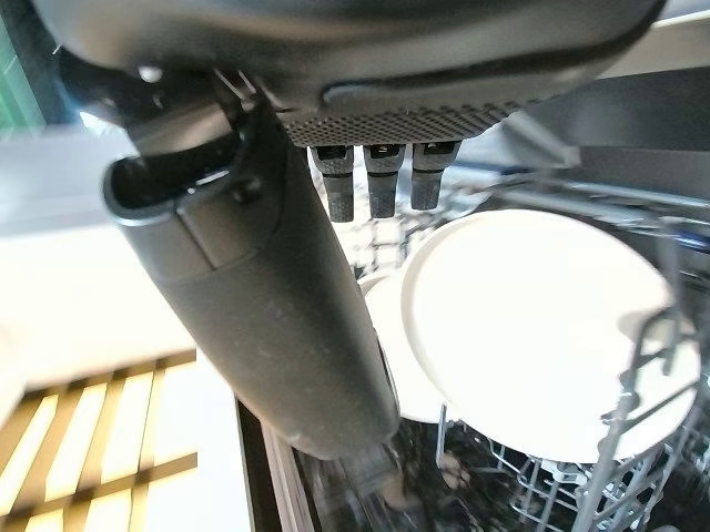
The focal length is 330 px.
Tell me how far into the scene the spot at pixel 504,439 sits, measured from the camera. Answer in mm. 293 mm
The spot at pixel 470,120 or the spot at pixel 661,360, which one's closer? The spot at pixel 470,120
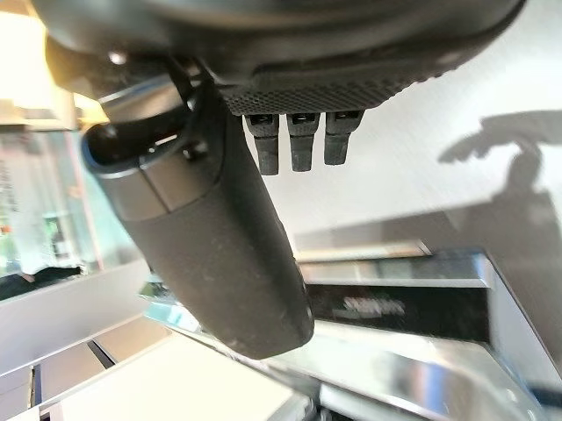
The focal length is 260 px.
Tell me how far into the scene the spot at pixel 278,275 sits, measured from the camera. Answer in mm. 74 mm
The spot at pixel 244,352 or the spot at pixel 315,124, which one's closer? The spot at pixel 244,352
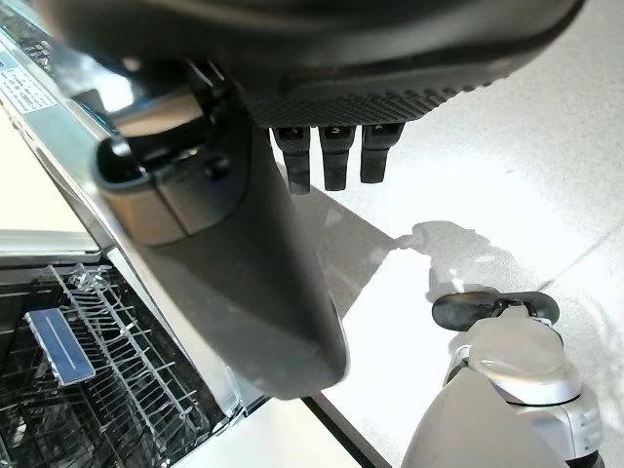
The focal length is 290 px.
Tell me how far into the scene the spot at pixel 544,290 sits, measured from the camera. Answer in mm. 562 mm
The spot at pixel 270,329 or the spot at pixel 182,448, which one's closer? The spot at pixel 270,329
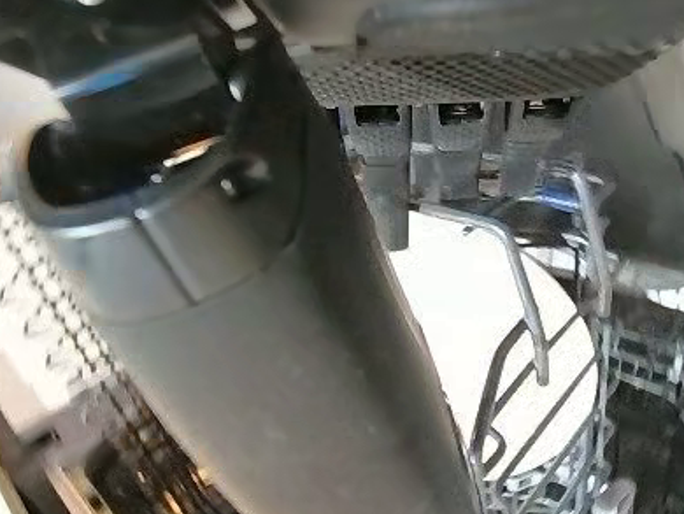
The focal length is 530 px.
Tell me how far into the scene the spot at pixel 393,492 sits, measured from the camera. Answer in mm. 81 mm
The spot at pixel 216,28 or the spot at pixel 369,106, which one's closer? The spot at pixel 216,28
